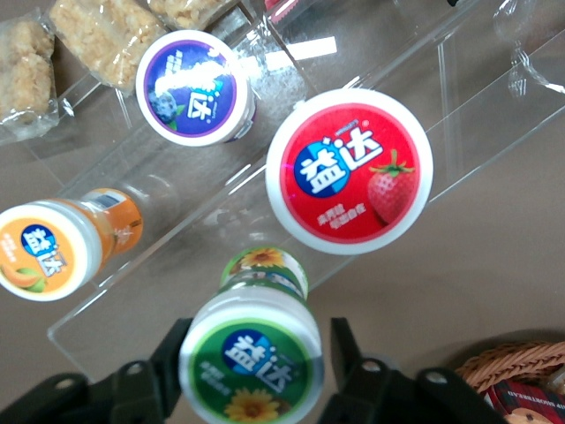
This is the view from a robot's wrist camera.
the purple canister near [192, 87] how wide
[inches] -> 2.1 in.
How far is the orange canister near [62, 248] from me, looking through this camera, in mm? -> 180 mm.
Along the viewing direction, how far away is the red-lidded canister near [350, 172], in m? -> 0.109 m.
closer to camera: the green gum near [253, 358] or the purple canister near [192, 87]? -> The green gum.
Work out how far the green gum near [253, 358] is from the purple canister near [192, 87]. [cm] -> 12.5 cm.
